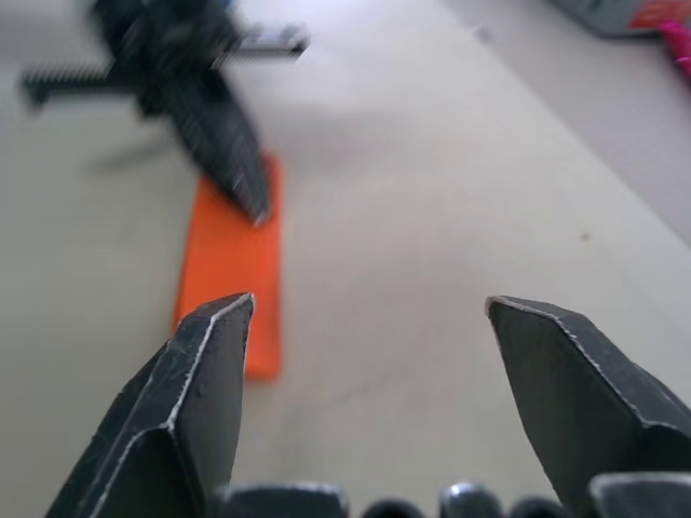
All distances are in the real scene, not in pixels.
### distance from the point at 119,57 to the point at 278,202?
86 millimetres

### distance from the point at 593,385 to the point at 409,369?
91 millimetres

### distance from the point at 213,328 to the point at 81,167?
158 millimetres

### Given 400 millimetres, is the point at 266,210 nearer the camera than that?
yes

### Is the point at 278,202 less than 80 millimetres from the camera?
no

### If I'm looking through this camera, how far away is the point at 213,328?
76 millimetres

